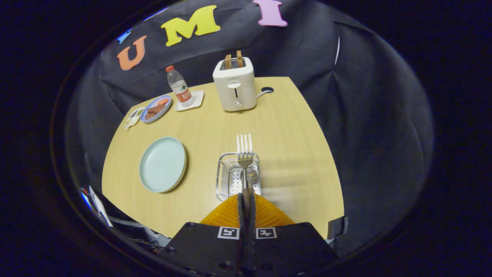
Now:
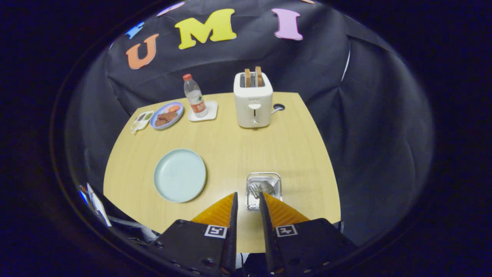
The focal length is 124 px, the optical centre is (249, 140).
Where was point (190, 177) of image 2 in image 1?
[172, 166]
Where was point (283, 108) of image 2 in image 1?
[271, 91]
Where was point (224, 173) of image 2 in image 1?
[205, 160]
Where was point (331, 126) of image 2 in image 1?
[329, 112]
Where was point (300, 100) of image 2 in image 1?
[291, 84]
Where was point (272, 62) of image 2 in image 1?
[259, 49]
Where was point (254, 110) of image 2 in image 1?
[235, 91]
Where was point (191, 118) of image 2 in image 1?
[177, 108]
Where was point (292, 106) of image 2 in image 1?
[282, 89]
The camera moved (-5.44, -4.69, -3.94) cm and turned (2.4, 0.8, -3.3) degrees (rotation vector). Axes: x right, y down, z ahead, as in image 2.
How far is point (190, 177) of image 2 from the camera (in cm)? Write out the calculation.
In image 1: (172, 166)
Lens distortion: too large to triangulate
Depth by eye: about 35.0 cm
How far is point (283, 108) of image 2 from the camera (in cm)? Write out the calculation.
In image 1: (271, 91)
Lens distortion: too large to triangulate
Depth by eye: about 54.5 cm
